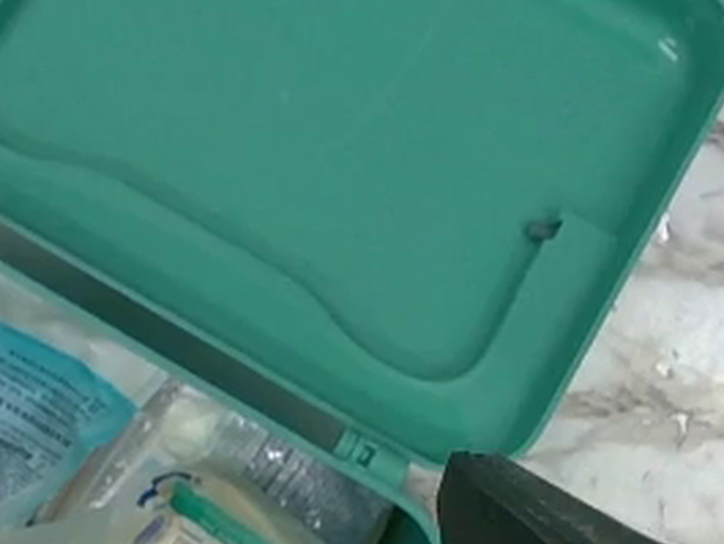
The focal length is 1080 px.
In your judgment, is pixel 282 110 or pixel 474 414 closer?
pixel 474 414

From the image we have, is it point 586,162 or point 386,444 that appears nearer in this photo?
point 386,444

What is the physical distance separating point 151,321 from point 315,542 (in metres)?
0.09

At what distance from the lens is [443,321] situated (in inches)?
12.46

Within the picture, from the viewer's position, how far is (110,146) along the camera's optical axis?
12.45 inches

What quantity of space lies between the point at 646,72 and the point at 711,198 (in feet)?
0.29

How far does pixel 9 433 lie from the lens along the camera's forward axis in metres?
0.32

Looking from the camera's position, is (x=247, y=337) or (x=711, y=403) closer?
(x=247, y=337)

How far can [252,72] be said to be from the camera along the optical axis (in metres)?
0.33

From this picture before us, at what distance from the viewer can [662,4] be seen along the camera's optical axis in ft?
1.09

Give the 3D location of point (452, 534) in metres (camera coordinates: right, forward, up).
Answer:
(0.012, 0.146, -0.035)

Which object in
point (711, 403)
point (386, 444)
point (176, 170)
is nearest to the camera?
point (386, 444)

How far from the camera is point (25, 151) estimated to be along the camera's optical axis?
0.31m

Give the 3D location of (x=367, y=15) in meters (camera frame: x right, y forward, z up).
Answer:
(0.001, 0.333, 0.077)

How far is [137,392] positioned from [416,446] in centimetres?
10.3

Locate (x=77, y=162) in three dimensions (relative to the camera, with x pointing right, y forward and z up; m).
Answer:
(-0.084, 0.313, 0.033)

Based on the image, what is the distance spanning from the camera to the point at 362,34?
33.2 cm

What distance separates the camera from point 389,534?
0.37m

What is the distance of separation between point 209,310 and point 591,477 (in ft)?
0.58

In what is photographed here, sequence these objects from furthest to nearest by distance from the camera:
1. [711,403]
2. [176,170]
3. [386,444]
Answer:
[711,403], [176,170], [386,444]

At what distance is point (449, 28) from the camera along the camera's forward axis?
33.4 centimetres

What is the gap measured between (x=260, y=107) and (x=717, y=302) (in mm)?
186

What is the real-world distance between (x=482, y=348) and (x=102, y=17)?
150 millimetres
